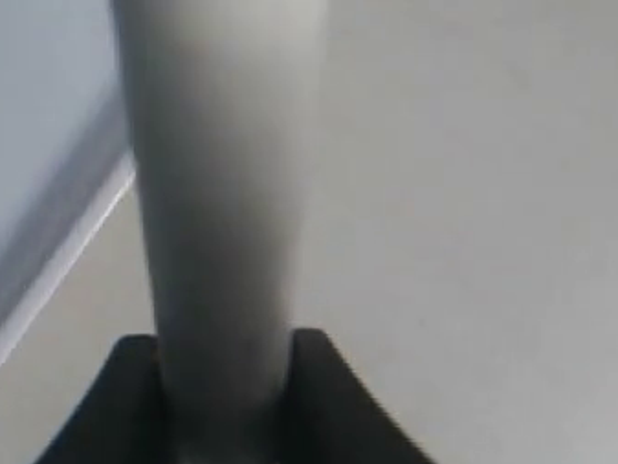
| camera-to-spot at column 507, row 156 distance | 262mm. |
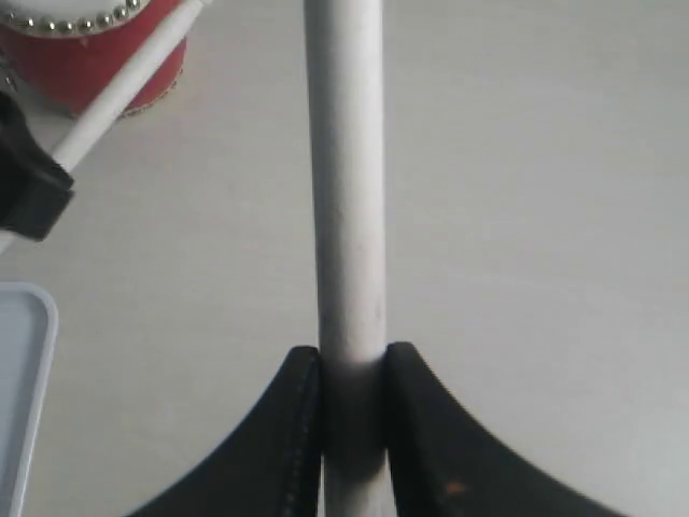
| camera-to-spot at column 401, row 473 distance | 93mm. |
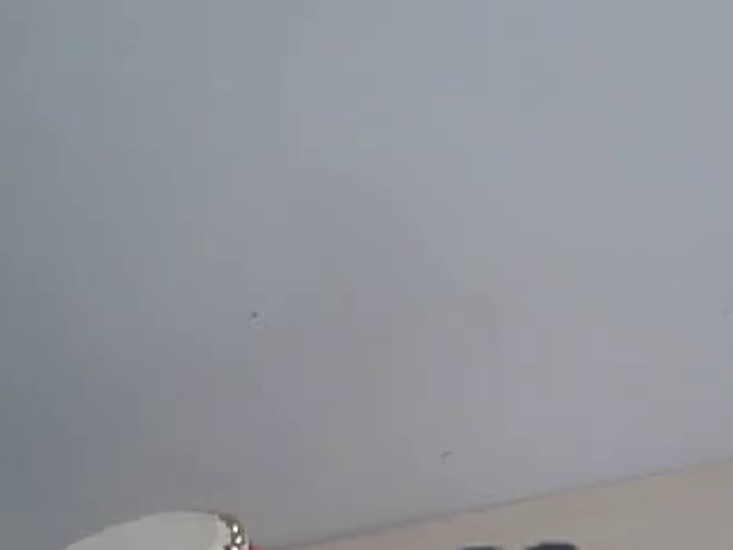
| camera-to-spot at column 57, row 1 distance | 653mm. |
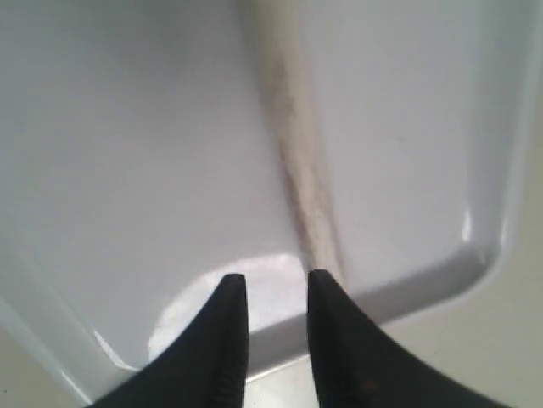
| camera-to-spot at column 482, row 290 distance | 207mm. |
